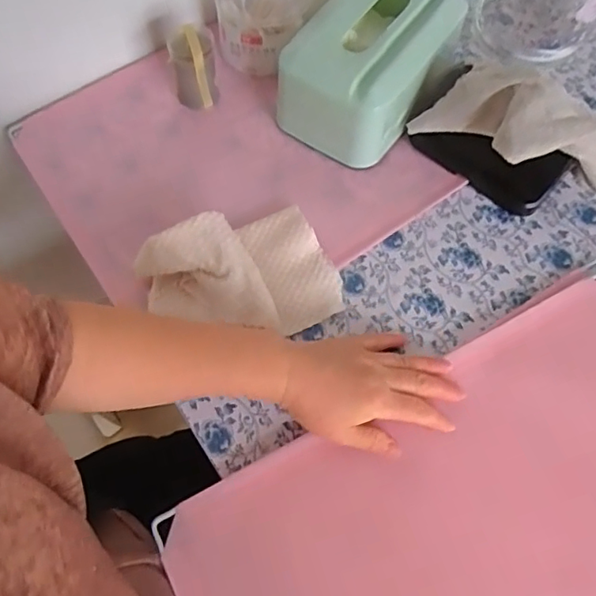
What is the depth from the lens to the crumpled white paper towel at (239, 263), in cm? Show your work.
Opposite edges: (140, 276), (333, 264)
Actual size parallel to the image plane ≈ 16.9 cm
Size in pixels = √((333 - 140)² + (276 - 264)²) = 193 px
Focal length ≈ 540 px
Distance from the camera = focal length × actual size / size in pixels = 540 × 16.9 / 193 = 47.3 cm
